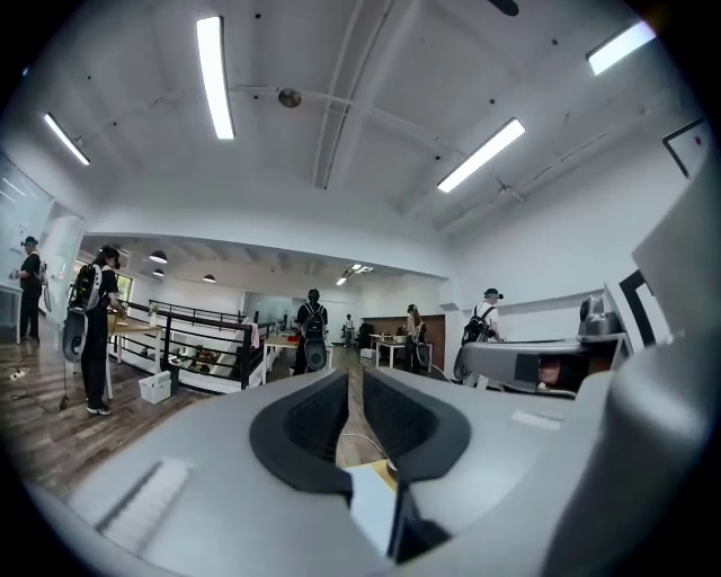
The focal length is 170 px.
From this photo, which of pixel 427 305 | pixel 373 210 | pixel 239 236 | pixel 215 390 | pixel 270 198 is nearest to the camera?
pixel 215 390

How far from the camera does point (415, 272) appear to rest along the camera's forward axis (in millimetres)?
3253

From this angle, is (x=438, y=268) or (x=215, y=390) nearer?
(x=215, y=390)

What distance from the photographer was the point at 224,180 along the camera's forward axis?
229.1cm

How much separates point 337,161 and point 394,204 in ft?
5.03

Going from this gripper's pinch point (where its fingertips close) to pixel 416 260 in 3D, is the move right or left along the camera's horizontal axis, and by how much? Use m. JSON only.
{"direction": "right", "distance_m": 1.172}

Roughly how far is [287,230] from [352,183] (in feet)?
4.85

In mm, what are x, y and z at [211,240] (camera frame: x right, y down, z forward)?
(-2318, -729, 2168)

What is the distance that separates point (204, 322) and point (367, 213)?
10.781 ft

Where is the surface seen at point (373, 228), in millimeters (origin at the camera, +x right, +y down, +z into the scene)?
(307, -1097, 3093)

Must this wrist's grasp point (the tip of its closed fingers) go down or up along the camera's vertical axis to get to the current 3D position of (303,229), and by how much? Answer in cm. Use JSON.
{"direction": "up", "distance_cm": 99.5}

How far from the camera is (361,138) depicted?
197.0 centimetres

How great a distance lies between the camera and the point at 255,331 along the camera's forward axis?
224.8cm

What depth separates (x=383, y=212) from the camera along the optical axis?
10.613 ft

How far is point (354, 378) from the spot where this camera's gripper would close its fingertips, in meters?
4.00

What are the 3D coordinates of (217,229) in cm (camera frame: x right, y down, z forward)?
(-220.2, -90.5, 217.9)

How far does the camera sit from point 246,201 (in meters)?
2.40

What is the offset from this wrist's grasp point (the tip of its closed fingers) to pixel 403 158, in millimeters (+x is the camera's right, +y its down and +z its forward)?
(718, -2046, 2118)

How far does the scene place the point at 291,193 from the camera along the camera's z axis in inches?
105.22

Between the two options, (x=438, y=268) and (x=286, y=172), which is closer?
(x=286, y=172)

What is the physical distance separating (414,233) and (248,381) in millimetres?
3971

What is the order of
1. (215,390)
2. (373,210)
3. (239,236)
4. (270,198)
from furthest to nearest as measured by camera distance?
1. (373,210)
2. (270,198)
3. (239,236)
4. (215,390)

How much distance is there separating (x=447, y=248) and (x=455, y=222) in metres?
0.63

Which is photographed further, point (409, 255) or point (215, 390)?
point (409, 255)

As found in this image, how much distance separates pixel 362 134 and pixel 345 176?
2.867ft

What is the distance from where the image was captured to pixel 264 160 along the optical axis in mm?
2329

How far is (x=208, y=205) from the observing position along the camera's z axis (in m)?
2.17
